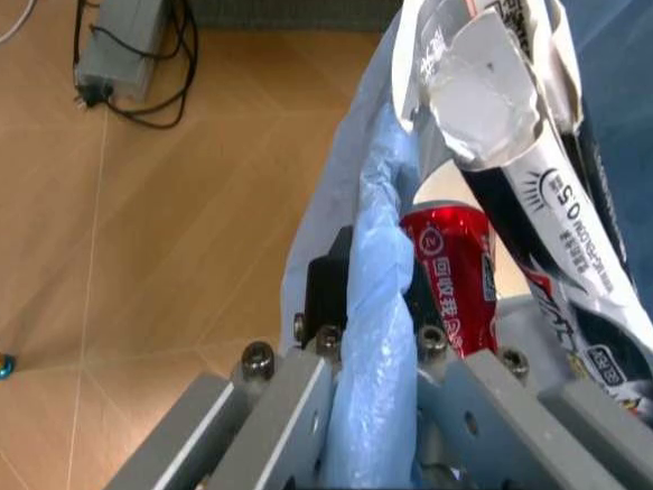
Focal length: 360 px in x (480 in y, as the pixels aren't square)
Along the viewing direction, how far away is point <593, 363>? 116 millimeters.
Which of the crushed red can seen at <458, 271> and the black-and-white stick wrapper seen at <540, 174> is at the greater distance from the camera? The crushed red can.
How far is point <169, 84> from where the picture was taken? 851 millimeters.
